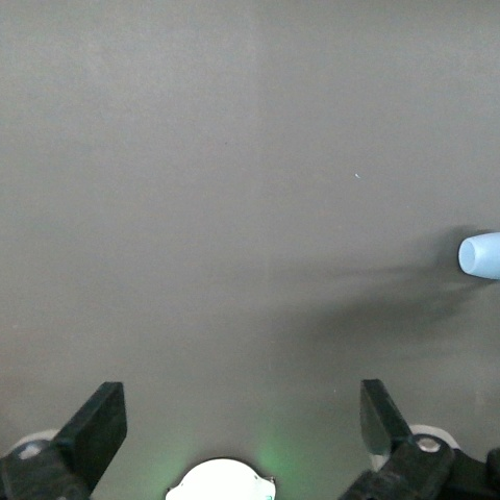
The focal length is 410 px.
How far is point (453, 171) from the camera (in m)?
0.591
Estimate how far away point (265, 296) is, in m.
0.615
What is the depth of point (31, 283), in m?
0.580
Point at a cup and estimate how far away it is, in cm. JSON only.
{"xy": [491, 256], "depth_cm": 55.4}
